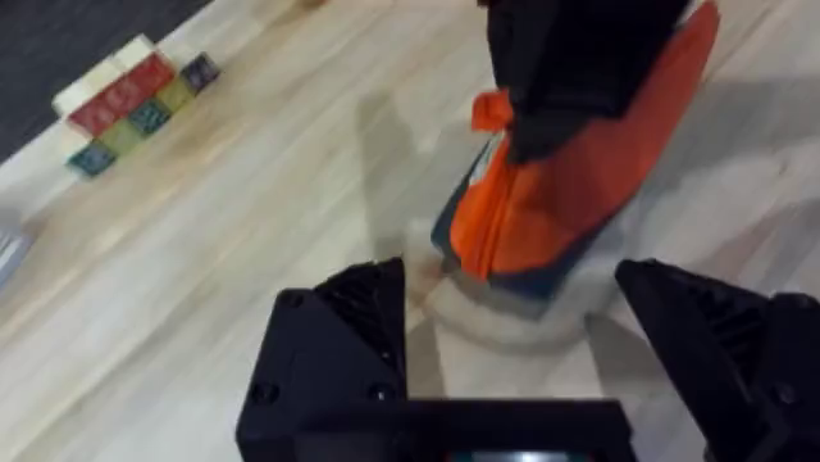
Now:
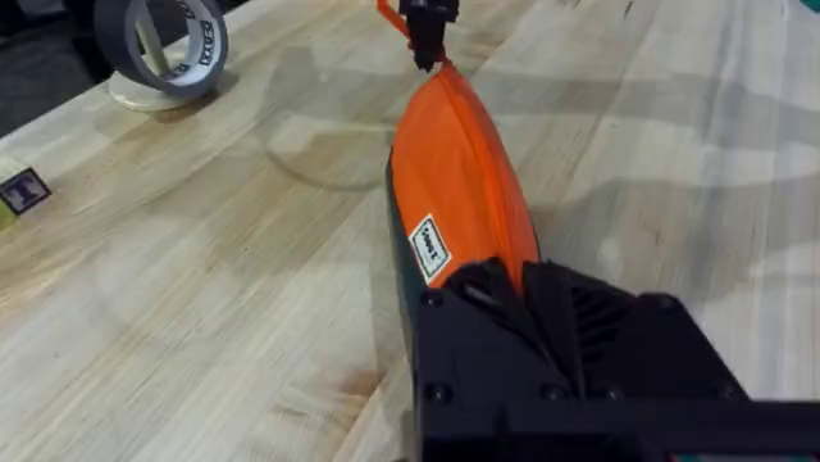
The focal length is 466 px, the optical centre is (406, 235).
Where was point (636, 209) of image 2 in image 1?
[770, 136]
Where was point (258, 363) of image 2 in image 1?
[359, 238]
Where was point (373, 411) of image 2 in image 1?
[442, 291]
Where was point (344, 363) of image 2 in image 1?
[425, 249]
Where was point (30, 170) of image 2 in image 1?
[203, 55]
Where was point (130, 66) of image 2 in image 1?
out of view
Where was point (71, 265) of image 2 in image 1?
[232, 138]
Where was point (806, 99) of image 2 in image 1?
out of view
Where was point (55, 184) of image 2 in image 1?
[222, 67]
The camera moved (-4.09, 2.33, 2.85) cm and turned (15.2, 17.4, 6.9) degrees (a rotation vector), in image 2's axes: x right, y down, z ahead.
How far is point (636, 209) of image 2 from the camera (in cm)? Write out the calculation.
Match in image 1: (770, 136)
Lens distortion: small
Without the rotation = (770, 136) rotated by (-15.2, -17.4, -6.9) degrees = (570, 239)
Shift in x = 570 - 636 = -66 px
Pixels from centre = 570 - 406 = 164 px
Depth = (focal length * move right - pixels from centre * move ahead) / shift = (466 * (-4.09) - 164 * 2.85) / (-66) = (-1905.94 - 467.4) / (-66) = -2373.34 / (-66) = 36.0 cm
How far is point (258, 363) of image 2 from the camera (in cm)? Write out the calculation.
Match in image 1: (359, 238)
Lens distortion: small
Without the rotation = (359, 238) rotated by (-15.2, -17.4, -6.9) degrees = (210, 387)
Shift in x = 210 - 258 = -48 px
Pixels from centre = 210 - 406 = -196 px
Depth = (focal length * move right - pixels from centre * move ahead) / shift = (466 * (-4.09) - (-196) * 2.85) / (-48) = (-1905.94 - (-558.6)) / (-48) = -1347.34 / (-48) = 28.1 cm
